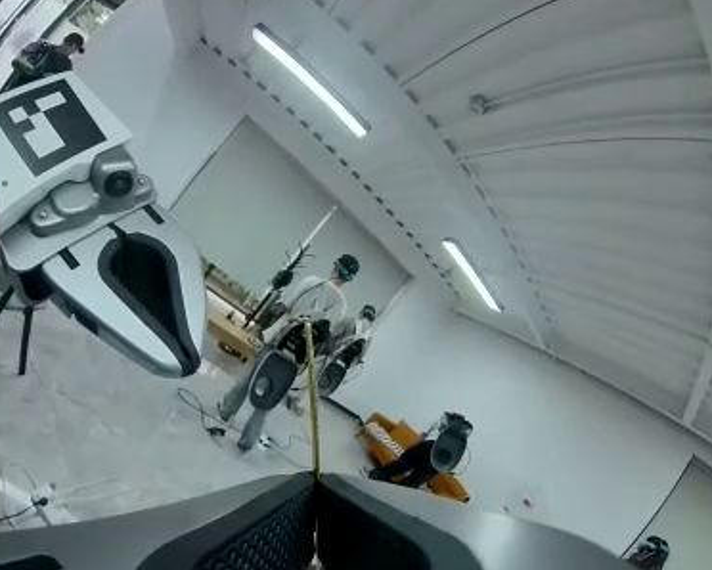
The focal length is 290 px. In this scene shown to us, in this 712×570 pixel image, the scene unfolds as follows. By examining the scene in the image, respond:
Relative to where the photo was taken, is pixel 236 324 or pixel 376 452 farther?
pixel 376 452

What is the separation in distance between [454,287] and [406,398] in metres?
1.902

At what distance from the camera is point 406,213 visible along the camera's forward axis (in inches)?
141.95

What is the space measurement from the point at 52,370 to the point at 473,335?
4.728 metres

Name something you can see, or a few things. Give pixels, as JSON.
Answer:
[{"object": "spoon", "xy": [309, 393]}]

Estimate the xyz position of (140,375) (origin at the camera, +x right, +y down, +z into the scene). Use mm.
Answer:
(-1504, 604, 1621)

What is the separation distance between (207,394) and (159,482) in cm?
110.5

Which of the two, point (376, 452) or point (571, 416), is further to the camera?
point (376, 452)

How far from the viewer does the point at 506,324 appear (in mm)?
3788

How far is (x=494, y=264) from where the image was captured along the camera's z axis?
3.011 metres

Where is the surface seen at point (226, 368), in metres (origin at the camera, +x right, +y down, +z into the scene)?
(-1.364, 0.865, 2.769)

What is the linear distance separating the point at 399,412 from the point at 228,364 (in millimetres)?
2716

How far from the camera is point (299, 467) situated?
208.3 cm

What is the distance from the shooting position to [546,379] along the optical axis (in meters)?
3.108

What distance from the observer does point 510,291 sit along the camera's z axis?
3181 mm

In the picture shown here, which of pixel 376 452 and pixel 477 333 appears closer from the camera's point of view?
pixel 376 452

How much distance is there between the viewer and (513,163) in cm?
179.7

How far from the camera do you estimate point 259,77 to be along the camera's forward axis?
2880 millimetres
